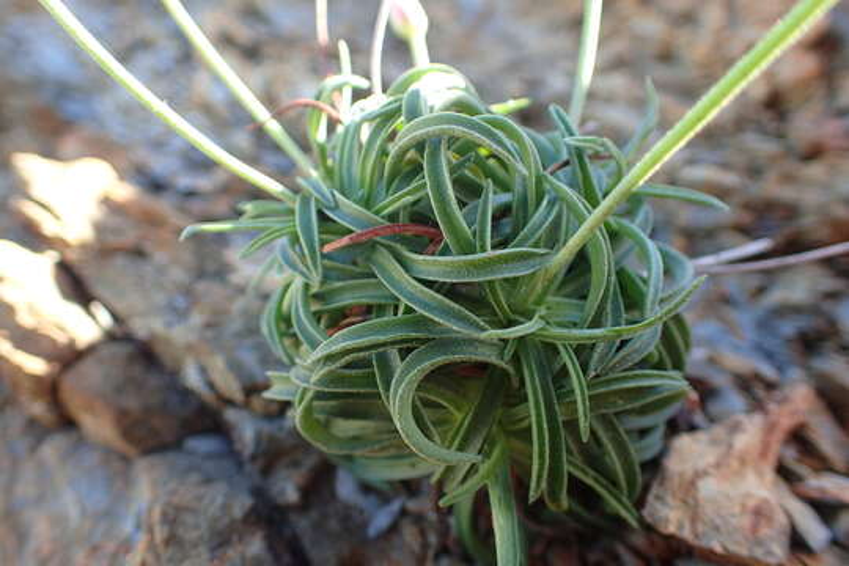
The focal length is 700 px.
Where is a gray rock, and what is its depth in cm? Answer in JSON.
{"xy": [129, 401], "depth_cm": 12.8}
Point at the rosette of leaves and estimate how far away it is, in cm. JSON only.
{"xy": [474, 301], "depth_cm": 9.5}
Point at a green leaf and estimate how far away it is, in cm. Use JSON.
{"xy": [620, 329], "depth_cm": 8.5}
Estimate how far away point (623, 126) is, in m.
0.180
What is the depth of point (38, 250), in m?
0.144
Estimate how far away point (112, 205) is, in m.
0.156
